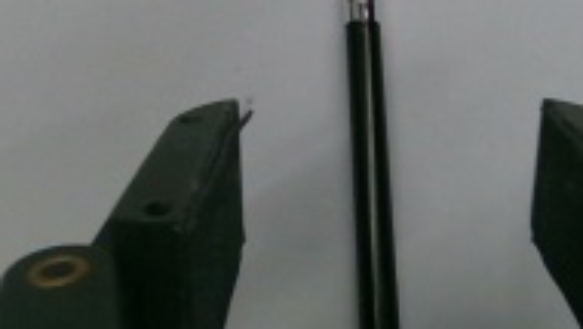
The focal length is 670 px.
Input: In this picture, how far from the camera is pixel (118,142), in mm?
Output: It's roughly 140 millimetres from the lens.
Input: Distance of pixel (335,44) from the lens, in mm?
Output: Roughly 143 millimetres.
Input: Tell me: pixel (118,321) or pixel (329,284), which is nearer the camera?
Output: I'd say pixel (118,321).
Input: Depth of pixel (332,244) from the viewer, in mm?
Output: Estimated at 133 millimetres.
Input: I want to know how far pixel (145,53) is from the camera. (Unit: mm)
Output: Approximately 145 millimetres.
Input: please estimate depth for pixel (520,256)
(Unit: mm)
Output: Somewhere near 130 millimetres.
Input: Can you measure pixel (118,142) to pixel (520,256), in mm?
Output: Roughly 84 millimetres in a straight line.
